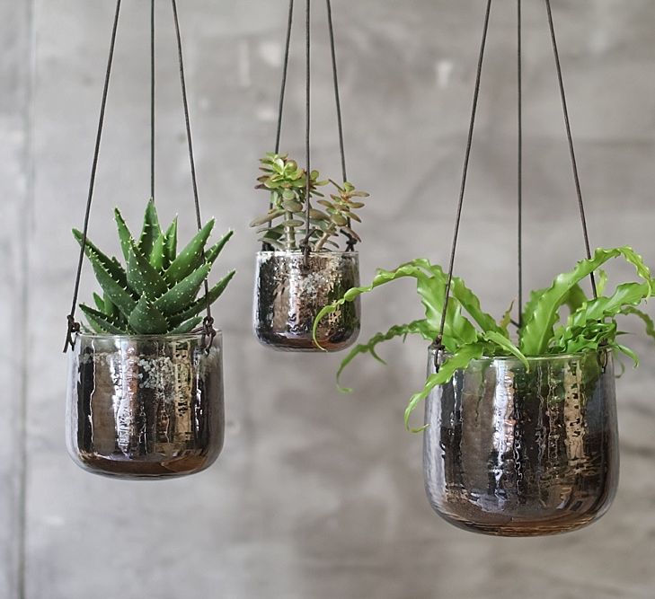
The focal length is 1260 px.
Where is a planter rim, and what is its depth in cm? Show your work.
Pixel: (535, 356)
Edges: (430, 353), (608, 351)
Apparent size = sqrt((608 - 430)**2 + (353 - 351)**2) = 178 px
True size ~ 15.4 cm
Depth = focal length * true size / apparent size = 1260 * 15.4 / 178 = 109.0 cm
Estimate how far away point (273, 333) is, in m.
1.25
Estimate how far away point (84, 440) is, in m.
1.16
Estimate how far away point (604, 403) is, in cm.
111.3
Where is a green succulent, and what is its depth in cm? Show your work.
Pixel: (152, 280)
Edges: (82, 311), (233, 232)
Apparent size = sqrt((233 - 82)**2 + (311 - 232)**2) = 170 px
True size ~ 16.1 cm
Depth = focal length * true size / apparent size = 1260 * 16.1 / 170 = 119.3 cm
